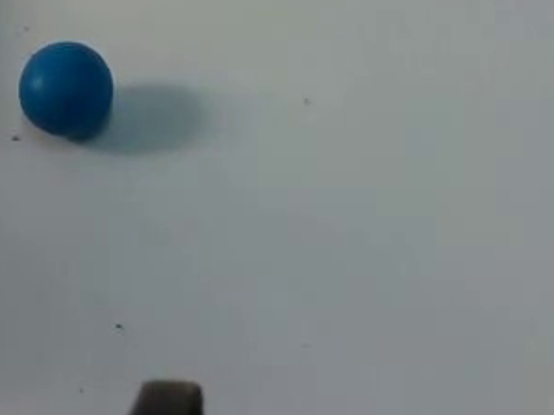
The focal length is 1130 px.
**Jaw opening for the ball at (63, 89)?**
4.0cm

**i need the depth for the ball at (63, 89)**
46.4cm

